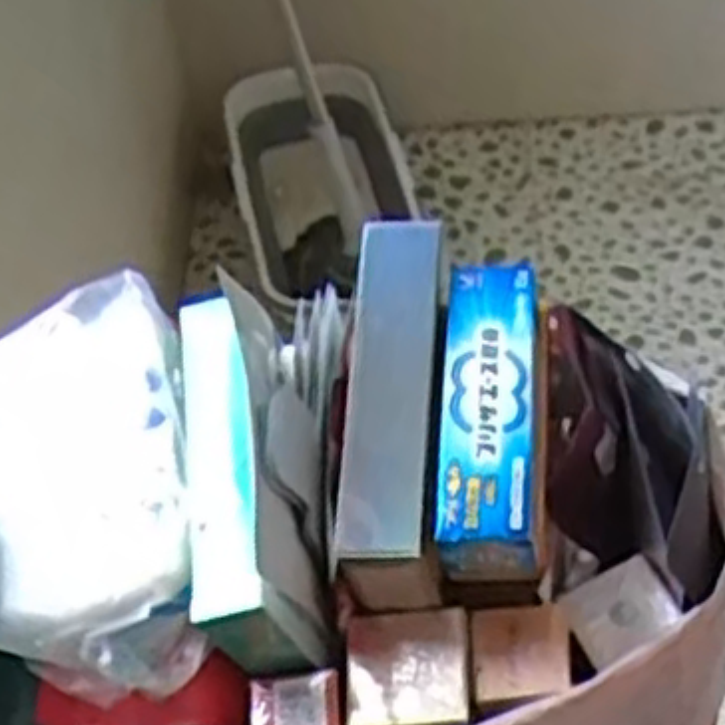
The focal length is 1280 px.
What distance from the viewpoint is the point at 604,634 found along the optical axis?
451mm

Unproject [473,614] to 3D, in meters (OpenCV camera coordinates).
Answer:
(0.038, 0.087, 0.439)

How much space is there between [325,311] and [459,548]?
4.26 inches

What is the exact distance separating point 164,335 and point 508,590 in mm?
153

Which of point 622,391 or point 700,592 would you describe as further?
point 622,391

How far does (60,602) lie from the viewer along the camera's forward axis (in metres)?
0.427

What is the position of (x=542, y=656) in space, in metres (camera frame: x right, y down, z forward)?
(0.062, 0.101, 0.431)

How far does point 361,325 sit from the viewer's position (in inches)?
17.82

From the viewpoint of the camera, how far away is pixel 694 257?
6.562ft

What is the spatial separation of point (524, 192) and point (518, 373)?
5.645ft

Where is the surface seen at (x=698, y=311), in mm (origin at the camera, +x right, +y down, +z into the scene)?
(509, -78, 1913)

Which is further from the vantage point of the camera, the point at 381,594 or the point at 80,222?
the point at 80,222

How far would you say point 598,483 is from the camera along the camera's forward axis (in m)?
0.469

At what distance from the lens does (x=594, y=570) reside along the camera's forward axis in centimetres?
47.4

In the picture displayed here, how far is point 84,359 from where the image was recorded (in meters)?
0.456

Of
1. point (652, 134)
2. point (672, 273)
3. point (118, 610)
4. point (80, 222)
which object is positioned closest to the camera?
point (118, 610)

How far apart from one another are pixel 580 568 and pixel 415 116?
222.1 cm

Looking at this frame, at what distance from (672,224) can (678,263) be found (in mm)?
93

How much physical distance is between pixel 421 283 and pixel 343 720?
0.497 ft

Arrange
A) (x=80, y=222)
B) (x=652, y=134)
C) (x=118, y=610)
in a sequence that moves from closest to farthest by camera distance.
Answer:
(x=118, y=610), (x=80, y=222), (x=652, y=134)

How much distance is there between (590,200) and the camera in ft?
6.882

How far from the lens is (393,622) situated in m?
0.440
